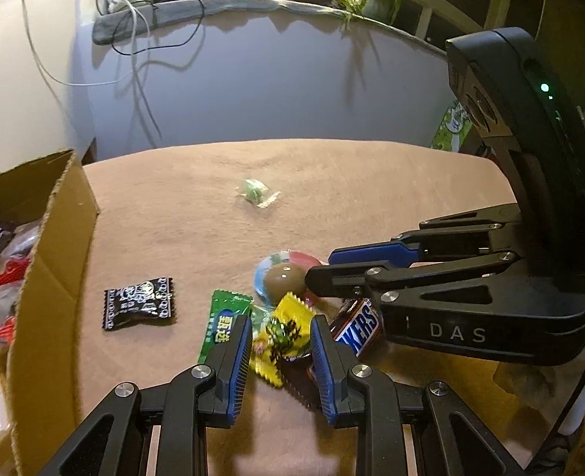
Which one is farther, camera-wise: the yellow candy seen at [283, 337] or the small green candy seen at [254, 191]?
The small green candy.

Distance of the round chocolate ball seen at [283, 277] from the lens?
Around 14.7 cm.

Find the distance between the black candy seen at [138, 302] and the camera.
Around 13.0 cm.

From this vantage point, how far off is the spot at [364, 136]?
Around 77.2 cm.

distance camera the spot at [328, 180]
Around 24.5 cm.

